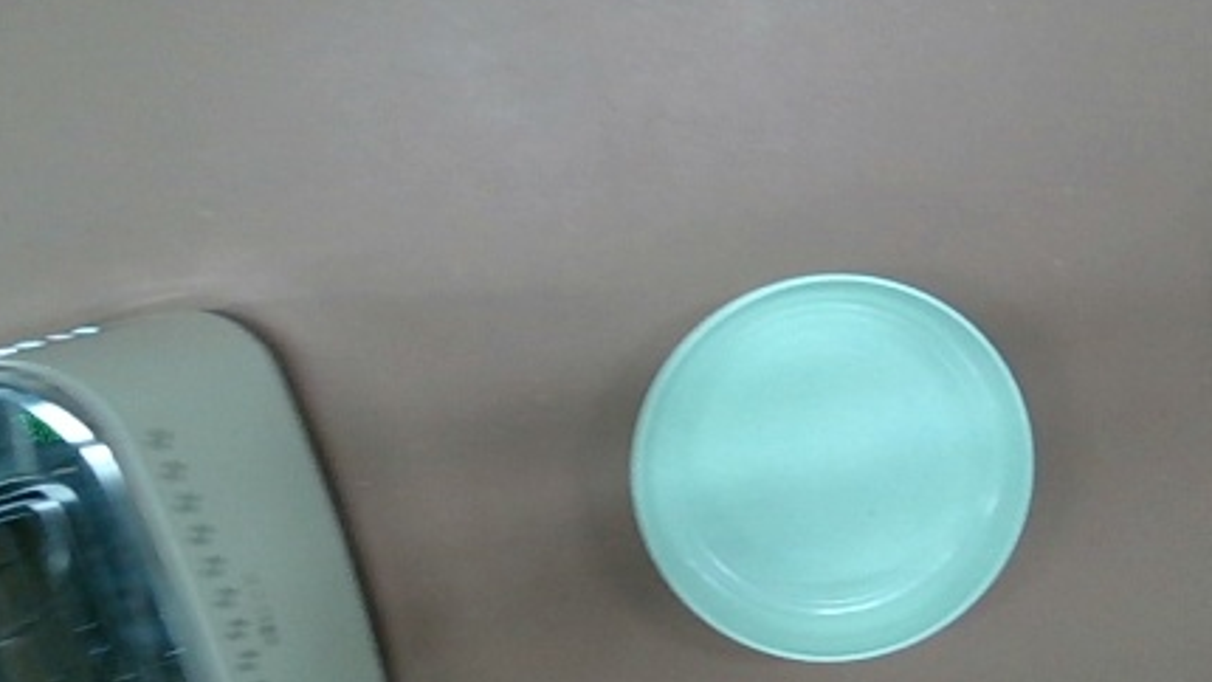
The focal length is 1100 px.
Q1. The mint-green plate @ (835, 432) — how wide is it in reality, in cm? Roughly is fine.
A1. 20 cm.

